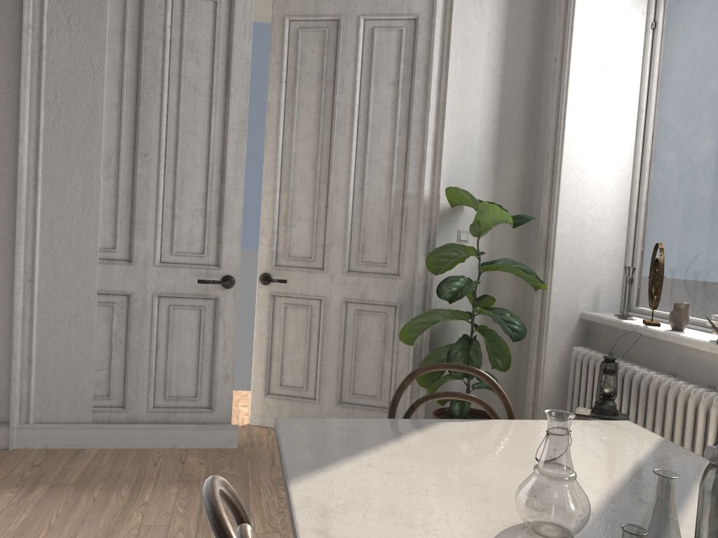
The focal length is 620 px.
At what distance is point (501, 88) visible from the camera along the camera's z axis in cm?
388

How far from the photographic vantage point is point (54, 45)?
3.38 m

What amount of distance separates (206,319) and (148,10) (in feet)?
5.83

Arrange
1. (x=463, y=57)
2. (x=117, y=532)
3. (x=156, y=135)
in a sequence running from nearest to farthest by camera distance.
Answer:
(x=117, y=532) < (x=156, y=135) < (x=463, y=57)

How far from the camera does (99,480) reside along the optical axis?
3114 millimetres

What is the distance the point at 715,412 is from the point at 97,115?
11.0ft

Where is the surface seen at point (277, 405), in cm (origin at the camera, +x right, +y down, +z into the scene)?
(-54, 86, 410)

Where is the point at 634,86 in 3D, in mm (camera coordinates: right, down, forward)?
(1619, -1103, 3648)

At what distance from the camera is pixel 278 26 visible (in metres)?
3.98

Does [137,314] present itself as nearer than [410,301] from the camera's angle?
Yes

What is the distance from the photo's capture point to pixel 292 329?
4077mm

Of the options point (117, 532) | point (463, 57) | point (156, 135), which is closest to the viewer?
point (117, 532)

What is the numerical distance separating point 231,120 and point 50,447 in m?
2.12

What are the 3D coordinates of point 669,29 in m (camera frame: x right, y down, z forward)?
(1.75, -1.38, 3.50)

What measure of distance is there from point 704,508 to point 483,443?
76cm

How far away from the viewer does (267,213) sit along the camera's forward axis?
4.06 m

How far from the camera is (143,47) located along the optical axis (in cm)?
348

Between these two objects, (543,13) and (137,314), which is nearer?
(137,314)

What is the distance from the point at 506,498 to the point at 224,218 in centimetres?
271

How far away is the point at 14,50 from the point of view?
3346mm

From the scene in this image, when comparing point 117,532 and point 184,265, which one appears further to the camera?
point 184,265

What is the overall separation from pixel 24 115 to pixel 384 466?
117 inches

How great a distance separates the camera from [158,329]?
363 centimetres
